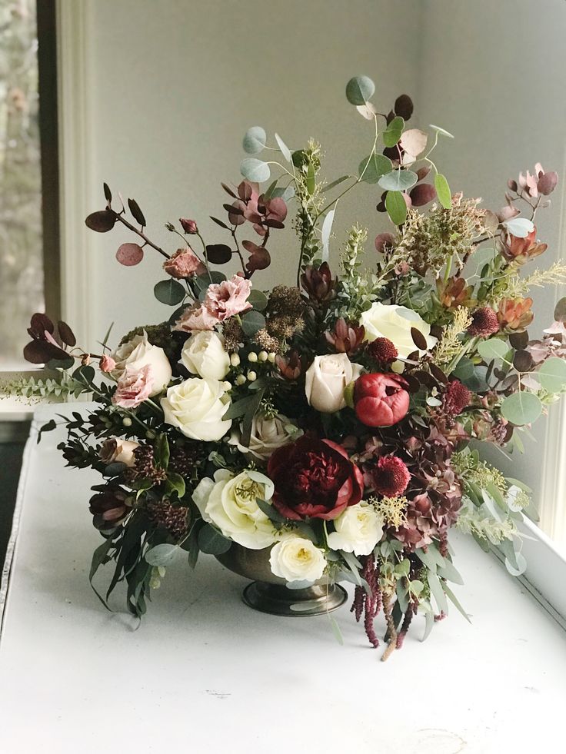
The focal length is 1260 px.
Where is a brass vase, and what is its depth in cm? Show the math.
Location: (277, 588)
Edge pixels: (215, 556), (335, 609)
Size in the image = sqrt((335 - 215)^2 + (609 - 556)^2) = 131 px
True size ≈ 15.7 cm
Depth = focal length * true size / size in the image = 1260 * 15.7 / 131 = 151.0 cm
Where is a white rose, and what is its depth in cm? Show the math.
Location: (237, 507)
Edge pixels: (207, 477), (272, 543)
Size in the image = sqrt((272 - 207)^2 + (543 - 477)^2) = 93 px
True size ≈ 9.9 cm
Depth = focal length * true size / size in the image = 1260 * 9.9 / 93 = 134.1 cm
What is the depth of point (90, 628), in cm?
147.4
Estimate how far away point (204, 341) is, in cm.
136.6
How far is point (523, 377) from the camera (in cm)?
137.5
